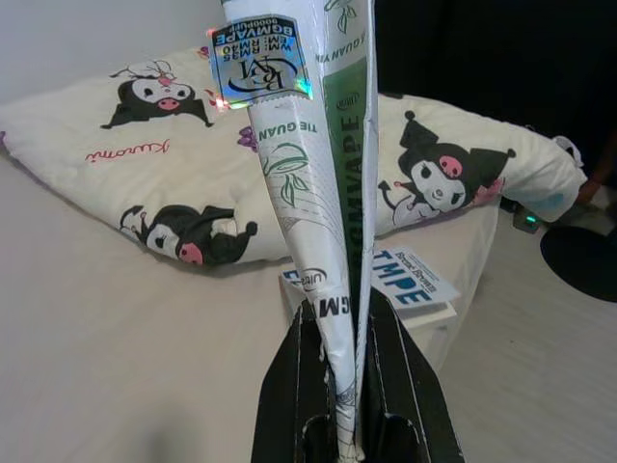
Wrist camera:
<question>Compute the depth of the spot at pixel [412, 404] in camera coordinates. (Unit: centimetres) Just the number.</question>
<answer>6.9</answer>
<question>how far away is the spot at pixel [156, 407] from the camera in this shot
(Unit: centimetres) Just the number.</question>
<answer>40.7</answer>
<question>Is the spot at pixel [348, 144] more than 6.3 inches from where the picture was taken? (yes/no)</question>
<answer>no</answer>
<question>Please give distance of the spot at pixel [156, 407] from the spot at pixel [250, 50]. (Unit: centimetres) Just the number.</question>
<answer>41.4</answer>
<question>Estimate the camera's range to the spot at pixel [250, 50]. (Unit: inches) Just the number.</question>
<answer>3.6</answer>
